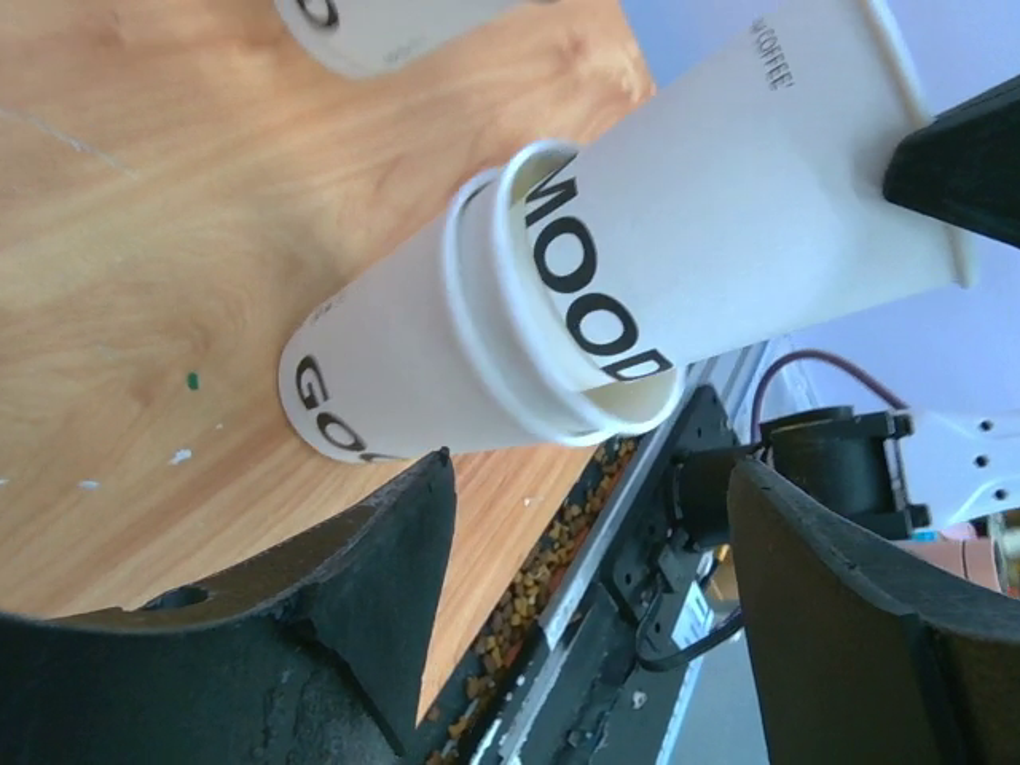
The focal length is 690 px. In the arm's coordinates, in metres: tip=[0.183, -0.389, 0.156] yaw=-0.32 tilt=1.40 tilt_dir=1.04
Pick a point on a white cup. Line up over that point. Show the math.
White cup: pixel (364, 35)
Where the gripper would land: (253, 543)
Gap right in the picture ~ -0.018 m (measured parallel to the ground, though from here the point appears right of the landing spot)
Gap up in the picture ~ 0.196 m
Picture right, in the arm's axes = (cos(yaw), sin(yaw)) = (cos(-0.32), sin(-0.32)) = (0.949, -0.315)
Picture up, in the arm's axes = (-sin(yaw), cos(yaw)) = (0.315, 0.949)
Move = gap right * picture right + gap up * picture up = -0.018 * (0.949, -0.315) + 0.196 * (0.315, 0.949) = (0.045, 0.192) m
Target = tip + move = (0.183, -0.389) + (0.045, 0.192) = (0.228, -0.197) m
Length of the move = sqrt(0.045**2 + 0.192**2) = 0.197 m
Lined up to begin with (within 0.02 m)? 0.197 >= 0.02, so no
